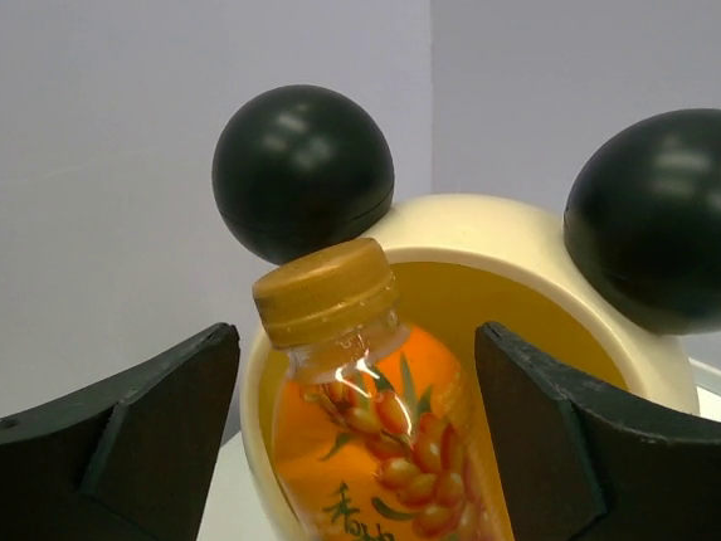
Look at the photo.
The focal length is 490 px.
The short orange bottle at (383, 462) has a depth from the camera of 11.9 centimeters.
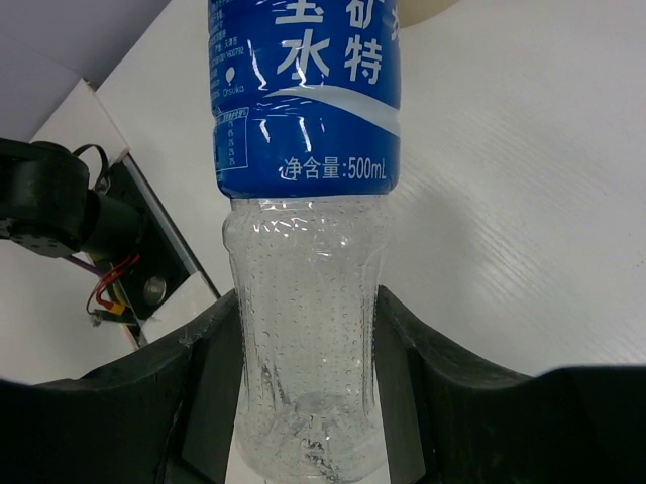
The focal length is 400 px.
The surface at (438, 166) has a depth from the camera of 31.7 centimeters.
